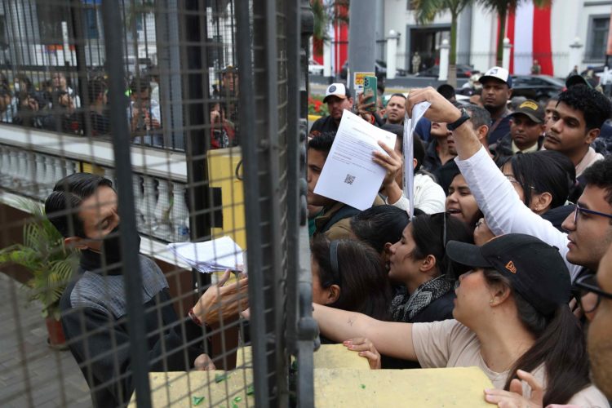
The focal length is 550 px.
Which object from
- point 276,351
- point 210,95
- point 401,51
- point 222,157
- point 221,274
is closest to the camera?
point 276,351

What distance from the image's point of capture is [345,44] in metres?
34.8

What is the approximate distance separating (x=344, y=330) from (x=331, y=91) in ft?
13.9

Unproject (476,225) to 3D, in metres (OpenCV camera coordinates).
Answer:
(0.86, 0.11, 2.78)

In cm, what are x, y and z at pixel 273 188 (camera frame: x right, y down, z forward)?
(-6, -3, 108)

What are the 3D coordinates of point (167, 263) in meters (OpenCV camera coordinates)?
(-0.96, 0.42, 3.86)

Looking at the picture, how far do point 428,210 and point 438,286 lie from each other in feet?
3.06

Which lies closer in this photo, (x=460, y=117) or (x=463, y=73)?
(x=460, y=117)

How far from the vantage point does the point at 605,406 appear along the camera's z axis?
4.95 feet

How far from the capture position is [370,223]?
9.44ft

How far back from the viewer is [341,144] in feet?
9.02

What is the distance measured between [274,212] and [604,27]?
34514mm

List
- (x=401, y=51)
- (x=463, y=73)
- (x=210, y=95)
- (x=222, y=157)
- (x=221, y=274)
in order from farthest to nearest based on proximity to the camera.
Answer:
(x=401, y=51) > (x=463, y=73) > (x=221, y=274) > (x=210, y=95) > (x=222, y=157)

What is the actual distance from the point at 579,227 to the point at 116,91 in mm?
1786

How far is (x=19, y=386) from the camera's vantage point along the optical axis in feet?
10.7

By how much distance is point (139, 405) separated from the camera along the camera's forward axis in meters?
0.98

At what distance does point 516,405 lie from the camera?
4.34 feet

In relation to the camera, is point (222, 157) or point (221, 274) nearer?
point (222, 157)

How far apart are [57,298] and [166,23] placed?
9.90 ft

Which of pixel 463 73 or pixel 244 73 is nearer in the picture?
pixel 244 73

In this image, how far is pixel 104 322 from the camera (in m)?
1.79

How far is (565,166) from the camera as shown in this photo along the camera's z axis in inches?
112

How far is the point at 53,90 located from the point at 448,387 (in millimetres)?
1177
